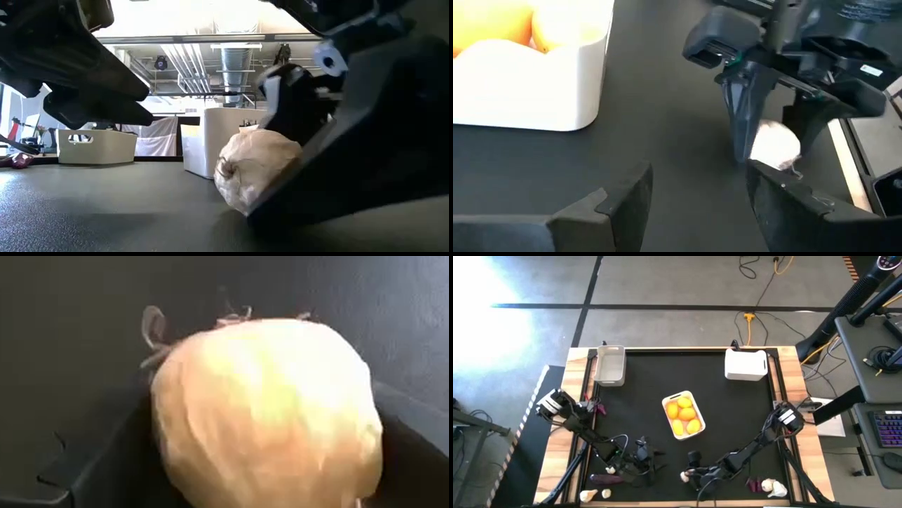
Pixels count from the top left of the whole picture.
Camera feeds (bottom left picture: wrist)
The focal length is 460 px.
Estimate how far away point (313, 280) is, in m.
0.139
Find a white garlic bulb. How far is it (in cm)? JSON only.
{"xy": [267, 428], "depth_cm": 7.8}
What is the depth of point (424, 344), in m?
0.135
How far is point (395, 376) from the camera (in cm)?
12.7
